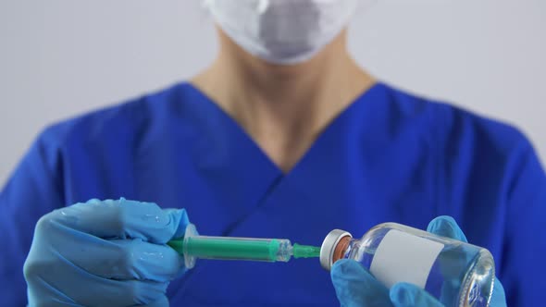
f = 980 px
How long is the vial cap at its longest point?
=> about 20 millimeters
